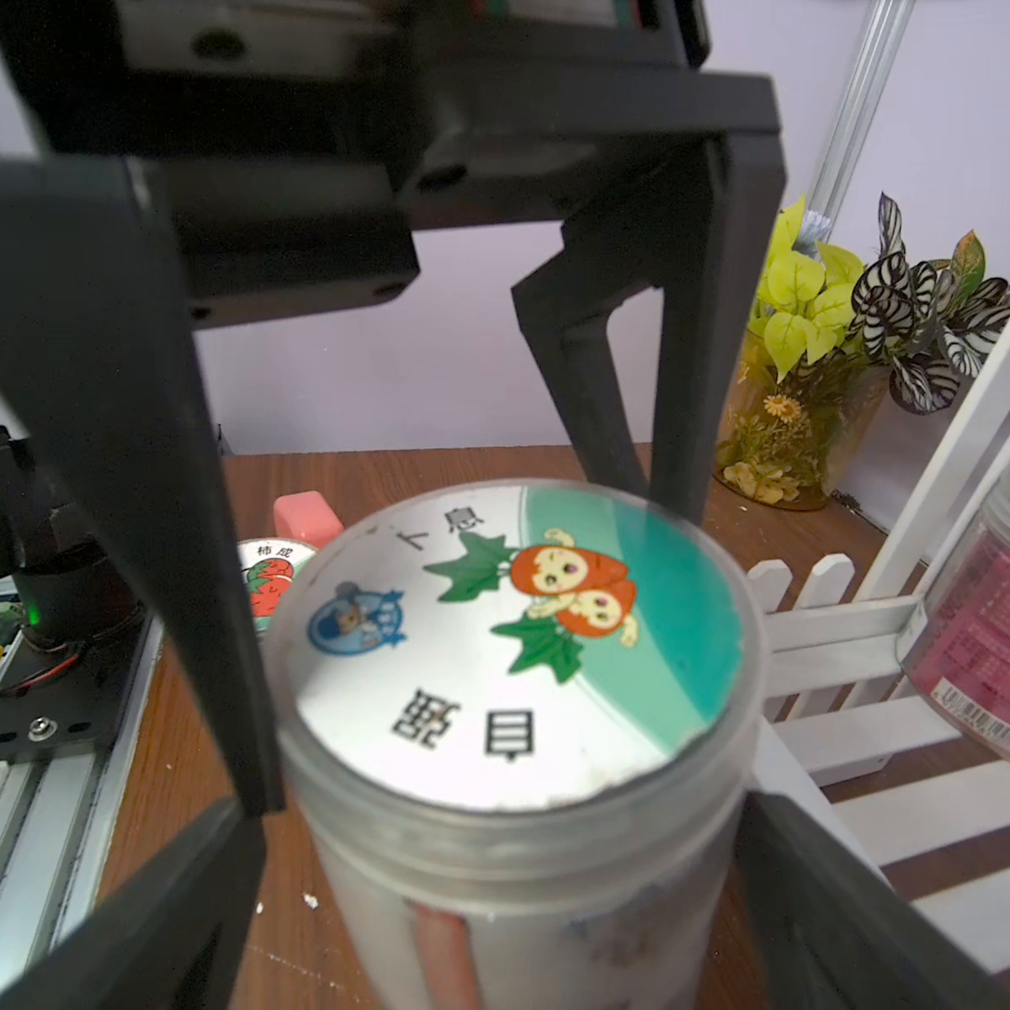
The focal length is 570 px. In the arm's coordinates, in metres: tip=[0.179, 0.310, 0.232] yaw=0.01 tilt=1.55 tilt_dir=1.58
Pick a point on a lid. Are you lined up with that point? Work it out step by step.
Lid: pixel (511, 643)
Going straight down, the gripper lands at: (511, 836)
Gap right in the image ≈ -0.002 m
Gap up in the image ≈ 0.013 m
Image right, in the arm's axes = (cos(yaw), sin(yaw)) = (cos(0.01), sin(0.01)) = (1.000, 0.010)
Image up, in the arm's axes = (-sin(yaw), cos(yaw)) = (-0.010, 1.000)
Move = gap right × image right + gap up × image up = -0.002 × (1.000, 0.010) + 0.013 × (-0.010, 1.000) = (-0.002, 0.013) m
Target = tip + move = (0.179, 0.310) + (-0.002, 0.013) = (0.177, 0.323) m
Distance to move = √((-0.002)² + 0.013²) = 0.013 m
Lined up (within 0.02 m)? 0.013 < 0.02, so yes
